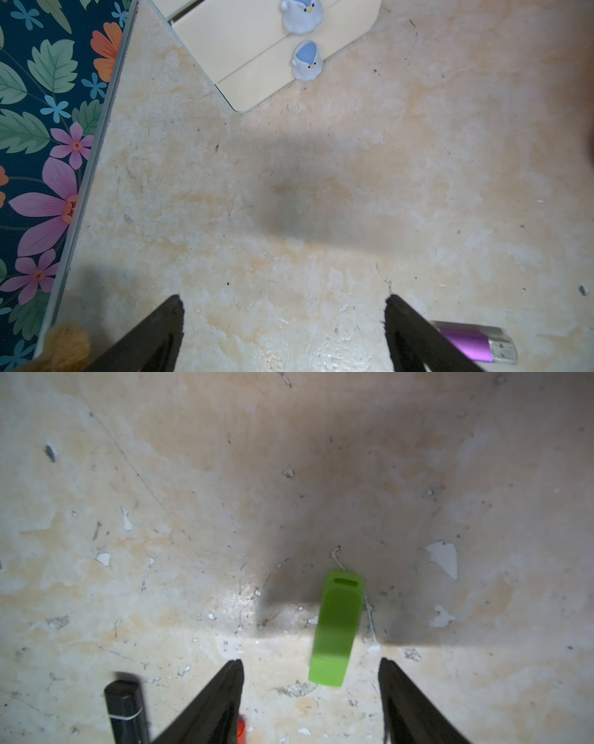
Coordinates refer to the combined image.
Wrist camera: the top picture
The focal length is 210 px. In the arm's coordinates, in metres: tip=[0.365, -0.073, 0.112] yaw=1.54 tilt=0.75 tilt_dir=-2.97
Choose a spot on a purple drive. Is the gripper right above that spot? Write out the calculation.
Purple drive: at (466, 341)
Spot straight below the gripper: (310, 274)
Offset right in the picture: about 0.115 m
Offset up in the picture: about -0.040 m
Picture right, in the arm's axes = (cos(yaw), sin(yaw)) = (cos(1.54), sin(1.54)) = (0.031, 1.000)
Picture up, in the arm's axes = (-sin(yaw), cos(yaw)) = (-1.000, 0.031)
Move = offset right * picture right + offset up * picture up = 0.115 * (0.031, 1.000) + (-0.040) * (-1.000, 0.031) = (0.044, 0.114) m
Goal = tip + move = (0.365, -0.073) + (0.044, 0.114) = (0.409, 0.041) m
Length of the move = sqrt(0.044^2 + 0.114^2) = 0.122 m
Lined up (within 0.02 m)? 0.122 >= 0.02, so no
